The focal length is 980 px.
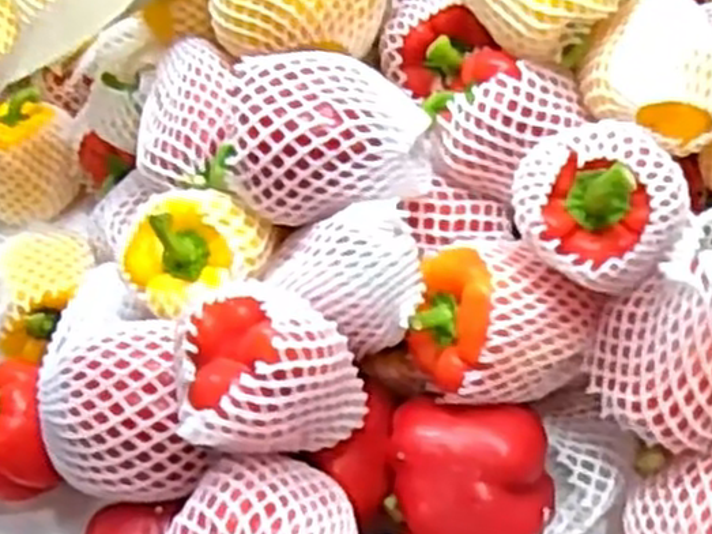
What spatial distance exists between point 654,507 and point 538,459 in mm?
68

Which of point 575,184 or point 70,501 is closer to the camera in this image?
point 575,184

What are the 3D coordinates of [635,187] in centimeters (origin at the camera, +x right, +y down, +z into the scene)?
(14.1, -4.0, 49.4)

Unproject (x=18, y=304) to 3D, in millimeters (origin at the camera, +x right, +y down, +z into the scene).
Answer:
(-231, 25, 678)

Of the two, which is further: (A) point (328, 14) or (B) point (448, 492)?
(A) point (328, 14)

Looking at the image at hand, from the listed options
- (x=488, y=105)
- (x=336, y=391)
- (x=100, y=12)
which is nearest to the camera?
(x=336, y=391)

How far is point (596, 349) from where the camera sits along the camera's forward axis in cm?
56.0

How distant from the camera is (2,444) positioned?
62.9 centimetres

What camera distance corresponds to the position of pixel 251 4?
613mm

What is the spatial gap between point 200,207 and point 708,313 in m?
0.288

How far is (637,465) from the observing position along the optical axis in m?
0.569

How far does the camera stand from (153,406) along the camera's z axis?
0.538 meters

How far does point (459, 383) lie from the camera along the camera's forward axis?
0.547 m

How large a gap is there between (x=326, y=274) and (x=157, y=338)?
102 millimetres

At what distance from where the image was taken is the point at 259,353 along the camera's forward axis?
49.6 centimetres

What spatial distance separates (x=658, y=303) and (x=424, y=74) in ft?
0.748

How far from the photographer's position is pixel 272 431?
0.499 meters

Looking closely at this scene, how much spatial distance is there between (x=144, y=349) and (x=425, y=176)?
0.192 metres

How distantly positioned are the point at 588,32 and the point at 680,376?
215 mm

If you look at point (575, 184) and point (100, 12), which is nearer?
point (575, 184)

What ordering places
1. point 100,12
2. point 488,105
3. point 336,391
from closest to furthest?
point 336,391 → point 488,105 → point 100,12

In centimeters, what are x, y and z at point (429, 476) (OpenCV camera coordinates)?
(4.1, 11.6, 55.6)

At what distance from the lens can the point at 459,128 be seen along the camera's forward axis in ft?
1.943
